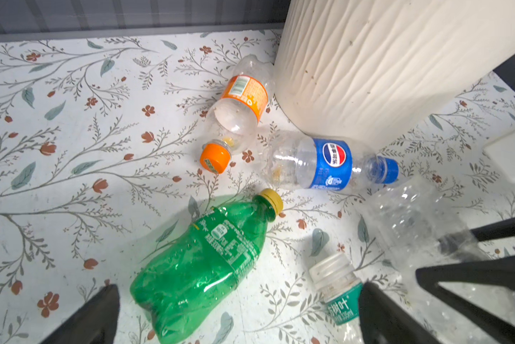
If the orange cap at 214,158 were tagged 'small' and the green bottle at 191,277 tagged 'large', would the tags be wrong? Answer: No
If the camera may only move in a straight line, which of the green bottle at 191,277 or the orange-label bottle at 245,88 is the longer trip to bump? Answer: The orange-label bottle
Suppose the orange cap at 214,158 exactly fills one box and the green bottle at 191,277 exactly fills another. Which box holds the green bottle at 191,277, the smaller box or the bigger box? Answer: The bigger box
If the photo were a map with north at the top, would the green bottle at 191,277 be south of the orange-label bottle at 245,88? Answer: Yes
